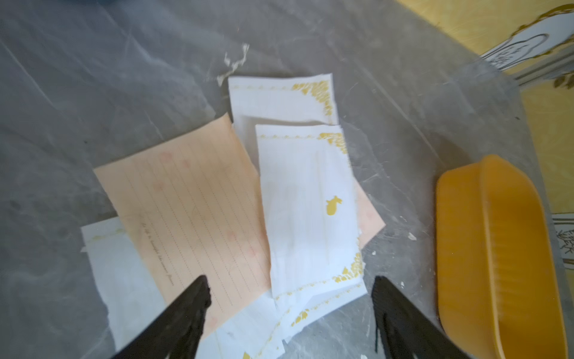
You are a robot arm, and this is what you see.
Query: Still short of the white stationery paper sheet @ 308,190 after the jaws advance 5.7 centimetres straight ahead? Reply YES or NO.
Result: YES.
Query: Relative to where the hand is now, is the white stationery paper sheet @ 308,190 left or right?
Result: Right.
